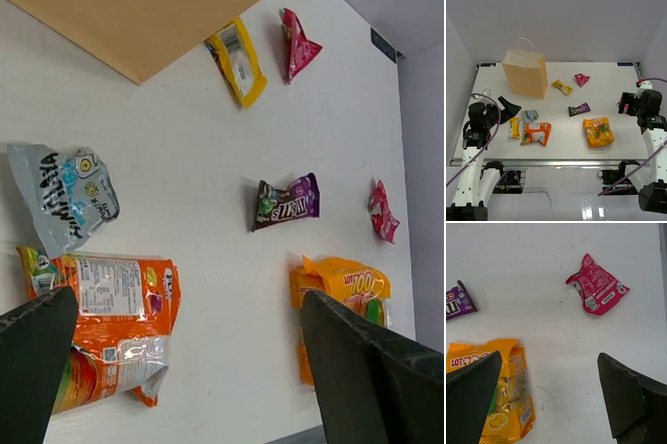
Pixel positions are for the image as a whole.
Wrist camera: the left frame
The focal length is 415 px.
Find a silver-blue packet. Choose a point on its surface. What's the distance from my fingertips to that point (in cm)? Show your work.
Where the fingertips would meet: pixel (186, 297), depth ≈ 14.9 cm
Silver-blue packet: pixel (67, 196), depth ≈ 32.7 cm
Ahead = object depth - fingertip depth = 32.7 - 14.9 = 17.8 cm
Right of the fingertips ≈ -10.0 cm
Down from the fingertips ≈ -6.0 cm
Straight-line distance = √(ahead² + right² + down²) = √(17.8² + (-10.0)² + (-6.0)²) = 21.3 cm
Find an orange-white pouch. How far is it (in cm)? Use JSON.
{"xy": [109, 321], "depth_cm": 32.4}
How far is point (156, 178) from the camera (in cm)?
41.6
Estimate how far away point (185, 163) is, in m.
0.44
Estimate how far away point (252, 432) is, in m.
0.47
